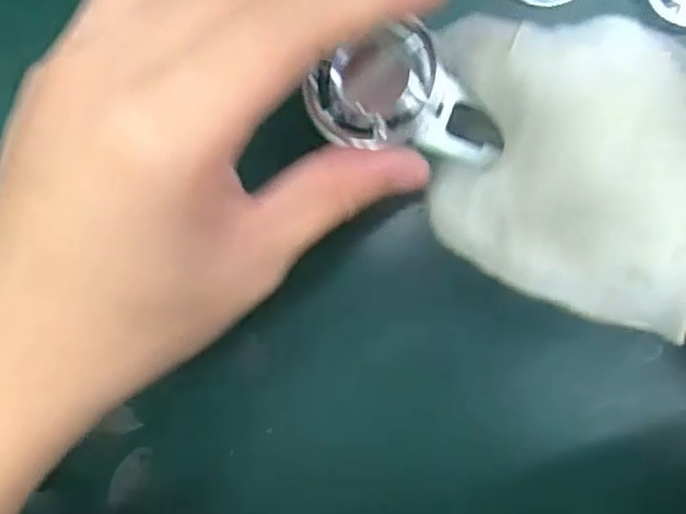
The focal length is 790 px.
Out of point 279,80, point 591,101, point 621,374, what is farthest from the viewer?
point 621,374

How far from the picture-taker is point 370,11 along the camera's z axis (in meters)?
0.185

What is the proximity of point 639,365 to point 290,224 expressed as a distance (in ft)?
0.589

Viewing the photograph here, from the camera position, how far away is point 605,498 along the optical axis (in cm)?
32.0

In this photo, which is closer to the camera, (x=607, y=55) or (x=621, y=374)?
(x=607, y=55)

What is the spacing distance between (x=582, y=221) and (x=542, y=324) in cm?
13.1

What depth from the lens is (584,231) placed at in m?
0.210

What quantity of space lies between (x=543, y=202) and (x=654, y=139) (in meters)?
0.034

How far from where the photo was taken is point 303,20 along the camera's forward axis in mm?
181

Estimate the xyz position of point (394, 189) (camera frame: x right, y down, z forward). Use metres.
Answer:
(0.015, -0.019, 0.223)

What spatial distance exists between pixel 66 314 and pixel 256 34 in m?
0.082

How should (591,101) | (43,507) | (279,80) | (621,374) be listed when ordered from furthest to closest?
(43,507) → (621,374) → (591,101) → (279,80)

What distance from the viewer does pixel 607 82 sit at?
206mm

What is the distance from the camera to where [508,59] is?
0.723ft

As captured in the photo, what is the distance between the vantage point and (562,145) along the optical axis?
0.209 metres

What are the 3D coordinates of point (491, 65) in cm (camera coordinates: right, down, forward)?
(4.3, -5.5, 22.5)

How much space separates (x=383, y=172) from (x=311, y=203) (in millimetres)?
22

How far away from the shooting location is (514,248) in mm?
222

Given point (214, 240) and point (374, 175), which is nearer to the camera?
point (214, 240)

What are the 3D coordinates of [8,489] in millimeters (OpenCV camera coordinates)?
(-90, 64, 228)

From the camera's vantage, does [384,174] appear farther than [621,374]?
No

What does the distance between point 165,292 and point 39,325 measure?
0.032 m

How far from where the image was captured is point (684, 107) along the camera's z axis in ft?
0.677
